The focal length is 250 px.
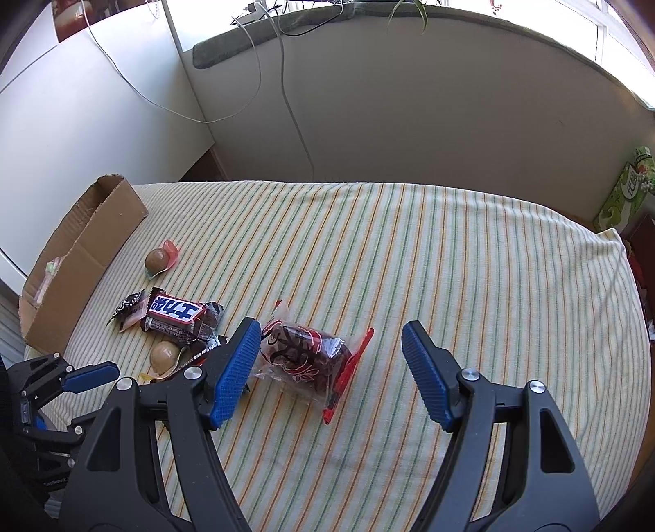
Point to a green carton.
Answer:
(626,192)

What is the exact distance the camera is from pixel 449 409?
0.061m

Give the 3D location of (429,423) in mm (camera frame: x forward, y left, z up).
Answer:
(107, -55, -89)

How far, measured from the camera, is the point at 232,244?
0.211 metres

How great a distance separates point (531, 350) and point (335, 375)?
0.126m

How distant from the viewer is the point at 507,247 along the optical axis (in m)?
0.159

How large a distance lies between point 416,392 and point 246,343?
0.095 m

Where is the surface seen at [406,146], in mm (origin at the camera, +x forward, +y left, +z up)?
(495, -171, 245)

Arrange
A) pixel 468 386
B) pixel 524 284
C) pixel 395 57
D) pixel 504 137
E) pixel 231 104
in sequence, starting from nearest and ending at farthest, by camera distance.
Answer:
pixel 468 386 < pixel 524 284 < pixel 395 57 < pixel 504 137 < pixel 231 104

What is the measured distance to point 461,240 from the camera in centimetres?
17.1

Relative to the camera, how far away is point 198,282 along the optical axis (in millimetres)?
193

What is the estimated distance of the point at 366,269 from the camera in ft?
0.571

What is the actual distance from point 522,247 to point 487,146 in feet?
1.318

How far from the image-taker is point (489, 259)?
158mm

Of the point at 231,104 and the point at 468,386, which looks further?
the point at 231,104

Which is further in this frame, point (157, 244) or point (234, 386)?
point (157, 244)

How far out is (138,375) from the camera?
0.484 ft

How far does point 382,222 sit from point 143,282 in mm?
234
